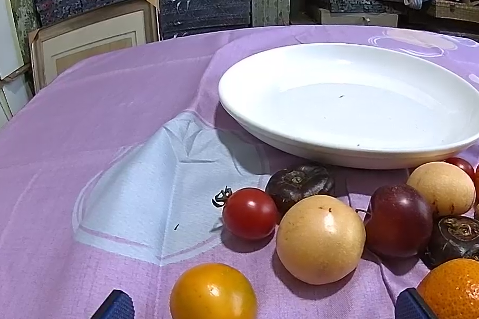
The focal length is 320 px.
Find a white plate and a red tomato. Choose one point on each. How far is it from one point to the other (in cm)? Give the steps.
White plate: pixel (335, 103), depth ≈ 30.3 cm
Red tomato: pixel (251, 215), depth ≈ 17.4 cm
Offset in the image plane ≈ 12.8 cm
Depth offset = 30.3 − 17.4 = 12.9 cm
Distance = √(offset in the image plane² + depth offset²) = √(12.8² + 12.9²) = 18.2 cm
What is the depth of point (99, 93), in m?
0.411
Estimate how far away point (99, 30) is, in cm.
109.6
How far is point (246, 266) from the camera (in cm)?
17.6
